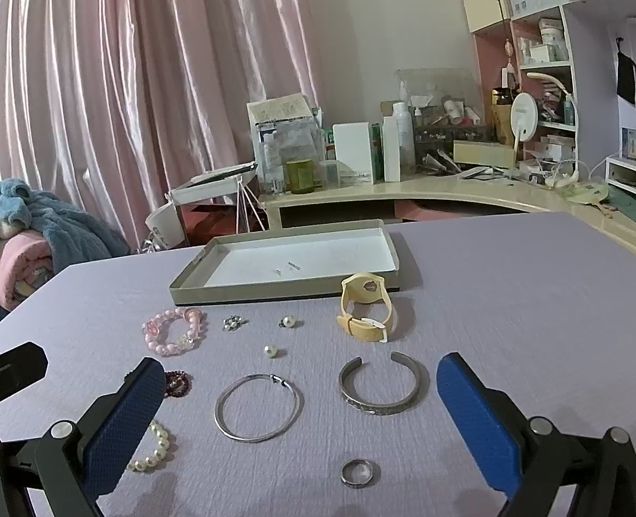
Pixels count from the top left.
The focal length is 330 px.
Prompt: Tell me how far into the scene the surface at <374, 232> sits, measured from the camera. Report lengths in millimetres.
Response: 536 mm

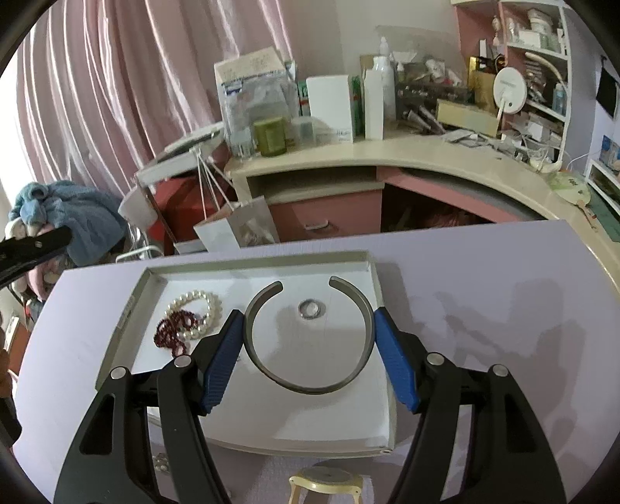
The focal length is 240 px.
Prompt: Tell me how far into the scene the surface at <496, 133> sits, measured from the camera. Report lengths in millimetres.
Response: 521 mm

